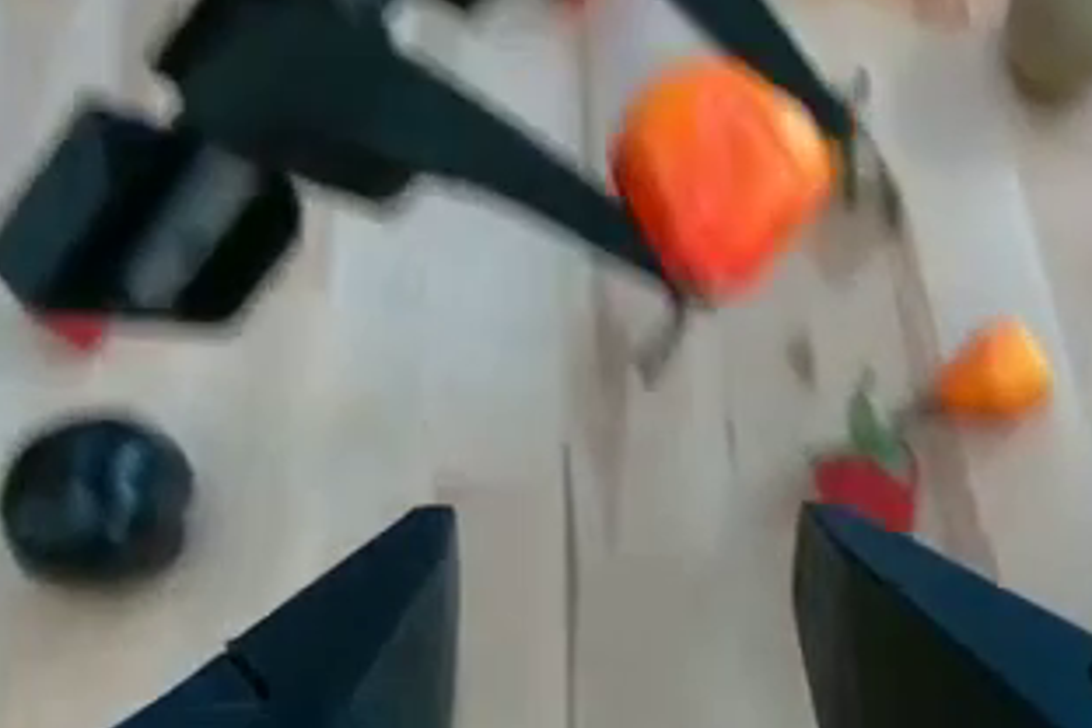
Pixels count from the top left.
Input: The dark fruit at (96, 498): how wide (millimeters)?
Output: roughly 54 mm
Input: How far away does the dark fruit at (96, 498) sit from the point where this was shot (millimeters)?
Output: roughly 340 mm
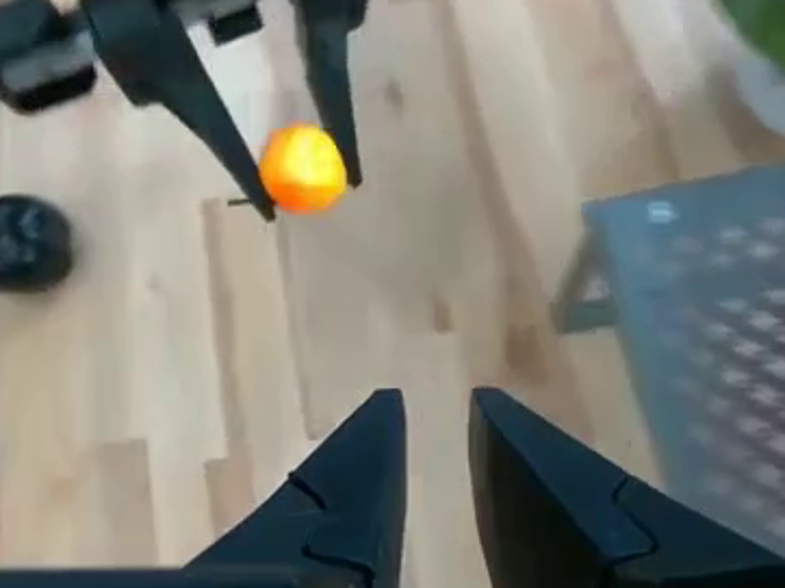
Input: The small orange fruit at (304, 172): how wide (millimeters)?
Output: roughly 29 mm
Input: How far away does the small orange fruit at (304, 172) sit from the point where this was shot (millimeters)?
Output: roughly 239 mm
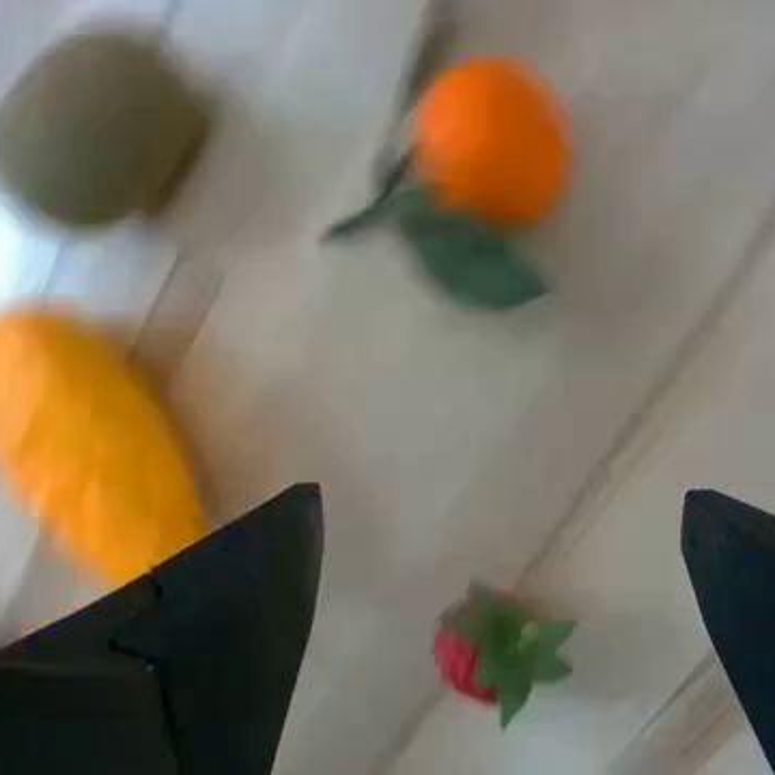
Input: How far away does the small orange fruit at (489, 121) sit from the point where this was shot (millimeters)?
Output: roughly 177 mm
